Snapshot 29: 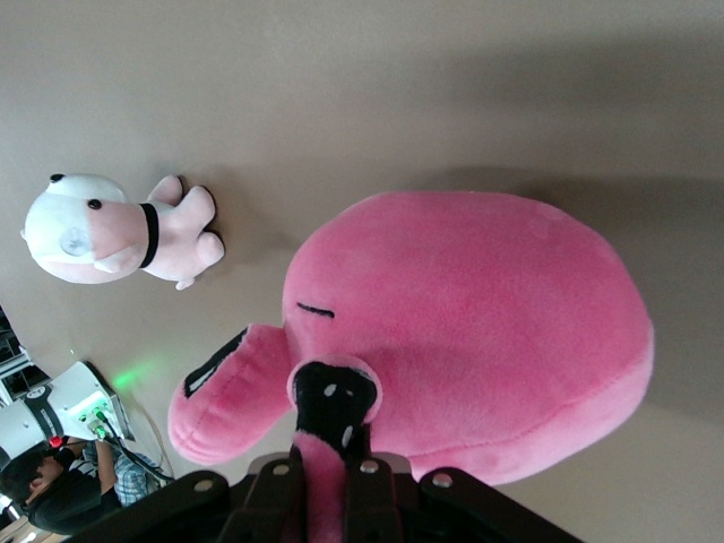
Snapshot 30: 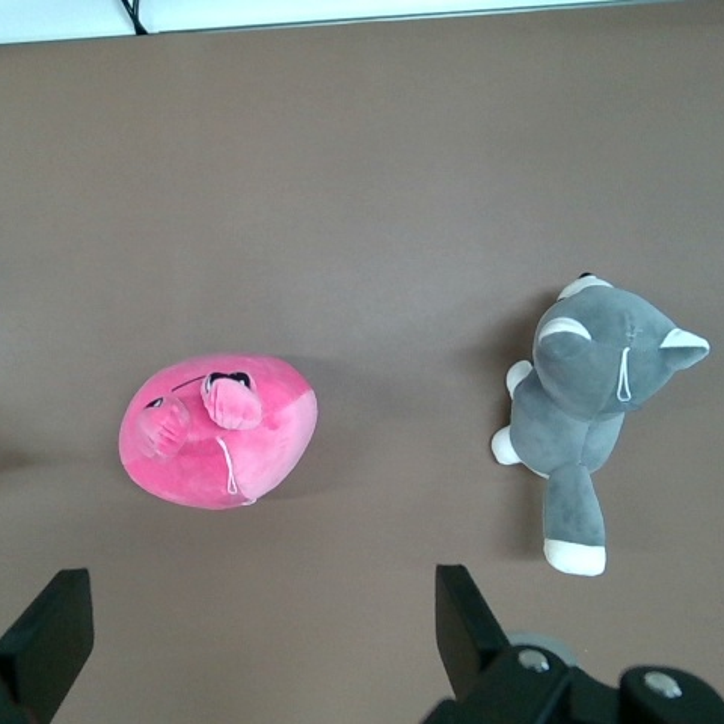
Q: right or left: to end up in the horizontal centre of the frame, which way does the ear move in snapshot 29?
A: right
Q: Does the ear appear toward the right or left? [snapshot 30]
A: right
